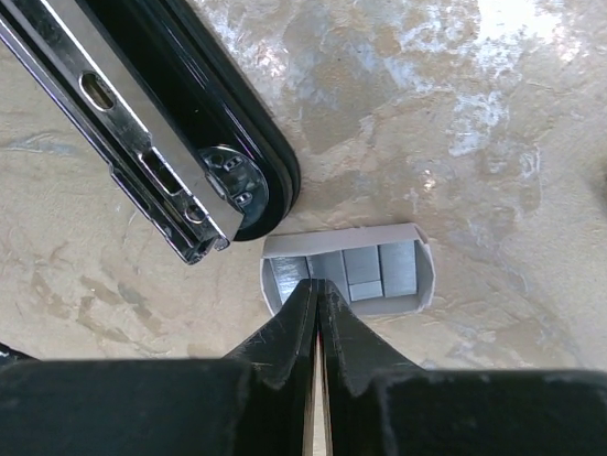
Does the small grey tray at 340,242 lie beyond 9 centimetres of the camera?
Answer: yes
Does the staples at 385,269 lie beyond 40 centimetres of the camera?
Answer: no
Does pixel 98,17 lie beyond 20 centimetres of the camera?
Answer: no
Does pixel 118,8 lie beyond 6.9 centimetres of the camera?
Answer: yes
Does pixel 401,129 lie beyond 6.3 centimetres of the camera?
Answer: yes
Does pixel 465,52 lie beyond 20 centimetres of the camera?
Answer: no
